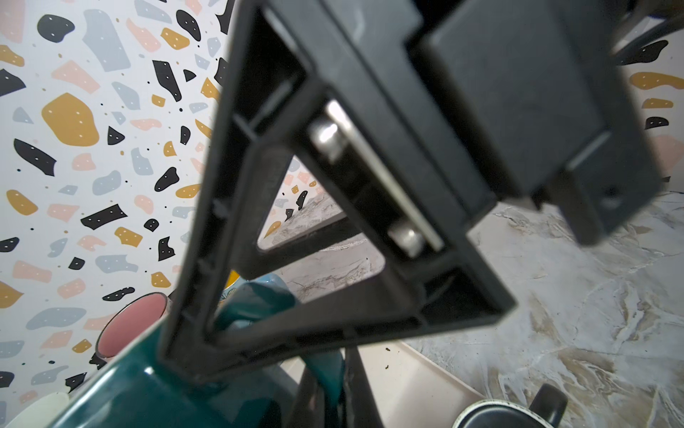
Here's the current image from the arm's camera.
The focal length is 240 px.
<question>Tell which is farther away: point [71, 62] or point [346, 377].</question>
<answer>Point [71, 62].</answer>
<question>Tell which is farther away: point [578, 300] or point [154, 262].</question>
<answer>Point [154, 262].</answer>
<question>Tell which is farther away: point [322, 381] or point [97, 195].</question>
<answer>Point [97, 195].</answer>
<question>how far between point [97, 195] and point [346, 377]</question>
<answer>514 mm.</answer>
<question>What is the depth value of point [108, 153]?</question>
<answer>390 mm.</answer>
